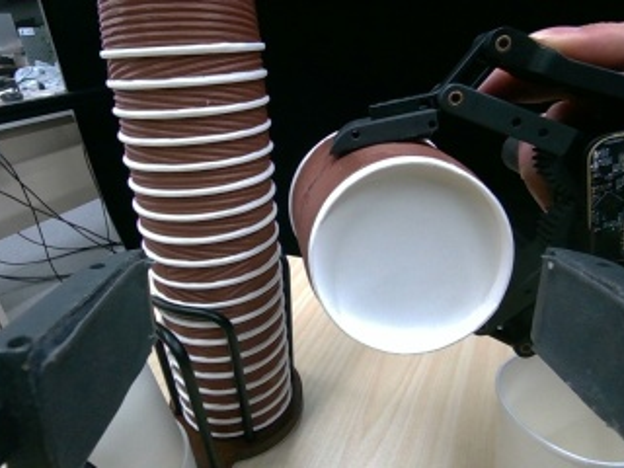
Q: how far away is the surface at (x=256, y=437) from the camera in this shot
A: The surface at (x=256, y=437) appears at a camera distance of 304 mm.
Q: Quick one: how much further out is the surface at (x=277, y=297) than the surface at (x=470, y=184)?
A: The additional distance from the camera to the surface at (x=277, y=297), beyond the surface at (x=470, y=184), is 164 mm.
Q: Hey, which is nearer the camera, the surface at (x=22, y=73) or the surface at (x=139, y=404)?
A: Of the surface at (x=22, y=73) and the surface at (x=139, y=404), the camera is closer to the surface at (x=139, y=404).
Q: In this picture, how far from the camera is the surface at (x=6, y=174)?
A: The depth of the surface at (x=6, y=174) is 1400 mm.
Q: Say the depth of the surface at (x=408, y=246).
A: The depth at the surface at (x=408, y=246) is 132 mm.
